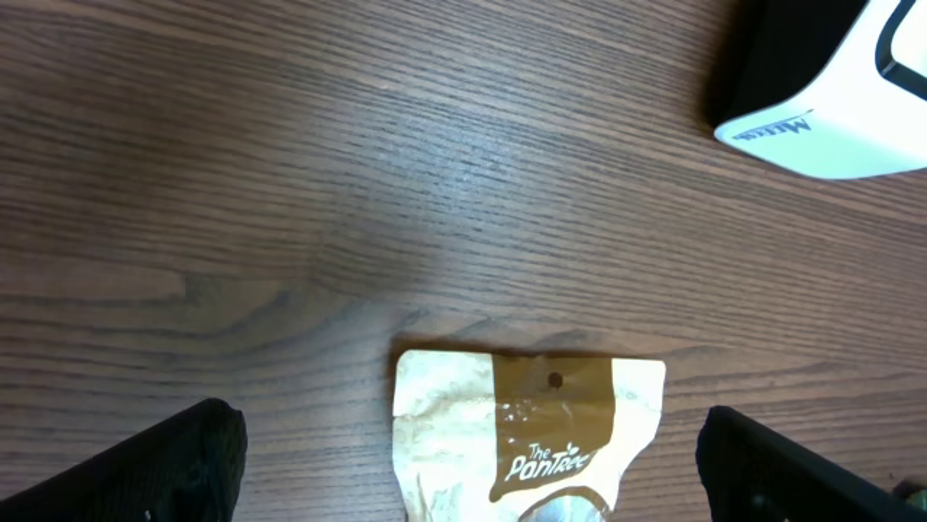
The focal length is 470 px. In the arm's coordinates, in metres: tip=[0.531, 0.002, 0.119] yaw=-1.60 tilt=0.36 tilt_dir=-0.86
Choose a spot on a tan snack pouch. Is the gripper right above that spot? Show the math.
Tan snack pouch: at (523, 429)
Where the gripper would land: (389, 280)
Offset right in the picture: about 0.053 m
Offset up in the picture: about -0.062 m
Picture right, in the arm's axes = (cos(yaw), sin(yaw)) = (cos(-1.60), sin(-1.60)) = (-0.029, -1.000)
Picture up, in the arm's axes = (-sin(yaw), cos(yaw)) = (1.000, -0.029)
Move = offset right * picture right + offset up * picture up = 0.053 * (-0.029, -1.000) + (-0.062) * (1.000, -0.029) = (-0.064, -0.051) m
New position = tip + move = (0.531, 0.002) + (-0.064, -0.051) = (0.467, -0.049) m
Length of the move = sqrt((-0.064)^2 + (-0.051)^2) = 0.082 m
Lined up (within 0.02 m)? 0.082 >= 0.02, so no
